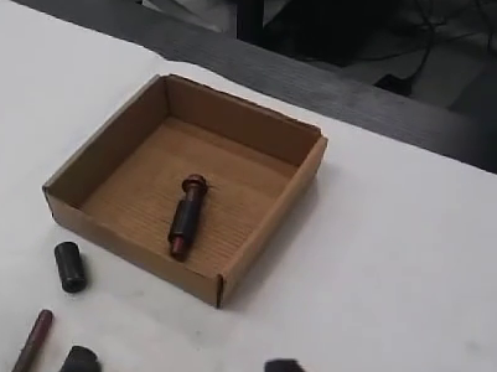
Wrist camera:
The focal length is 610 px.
the cardboard box seen at (115,194) est. width (centimeters)	15.5
